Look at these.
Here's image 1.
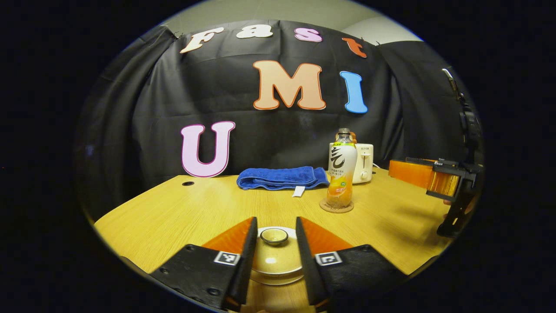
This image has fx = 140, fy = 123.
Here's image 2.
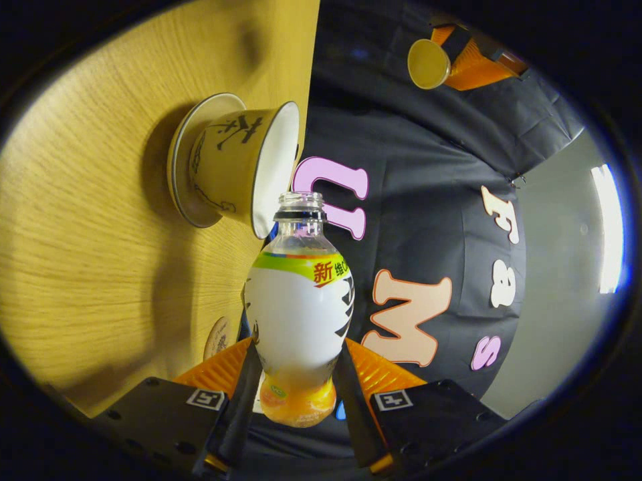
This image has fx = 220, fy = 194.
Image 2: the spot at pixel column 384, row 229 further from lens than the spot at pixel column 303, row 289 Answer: yes
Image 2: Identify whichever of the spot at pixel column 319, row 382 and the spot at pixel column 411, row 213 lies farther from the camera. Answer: The spot at pixel column 411, row 213 is farther.
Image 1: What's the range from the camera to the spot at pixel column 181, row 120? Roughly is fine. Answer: About 56 centimetres.
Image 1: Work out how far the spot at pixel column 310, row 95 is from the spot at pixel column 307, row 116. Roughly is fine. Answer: It comes to 12 centimetres.
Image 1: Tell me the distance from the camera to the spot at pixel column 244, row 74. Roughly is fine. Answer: It's roughly 55 centimetres from the lens.
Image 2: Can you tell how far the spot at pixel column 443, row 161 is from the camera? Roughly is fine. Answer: Maybe 72 centimetres.
